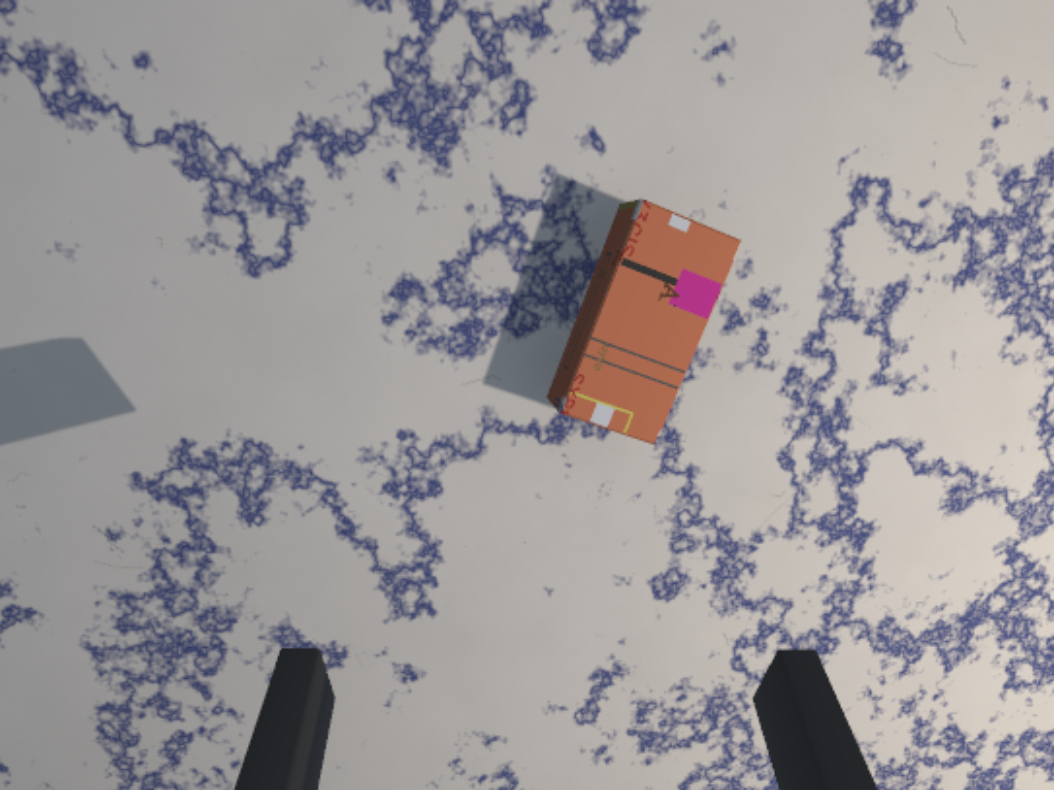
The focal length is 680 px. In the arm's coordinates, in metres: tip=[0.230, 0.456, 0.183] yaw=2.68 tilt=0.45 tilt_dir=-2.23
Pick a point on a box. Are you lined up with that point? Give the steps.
Box: pixel (641, 319)
Spot straight below the gripper: (485, 451)
Offset right in the image ~ 0.052 m
Offset up in the image ~ 0.056 m
Image right, in the arm's axes = (cos(yaw), sin(yaw)) = (cos(2.68), sin(2.68)) = (-0.895, 0.445)
Image up, in the arm's axes = (-sin(yaw), cos(yaw)) = (-0.445, -0.895)
Move = offset right * image right + offset up * image up = 0.052 * (-0.895, 0.445) + 0.056 * (-0.445, -0.895) = (-0.071, -0.027) m
Goal = tip + move = (0.230, 0.456) + (-0.071, -0.027) = (0.159, 0.429) m
Length of the move = sqrt((-0.071)**2 + (-0.027)**2) = 0.076 m
Lined up (within 0.02 m)? 0.076 >= 0.02, so no
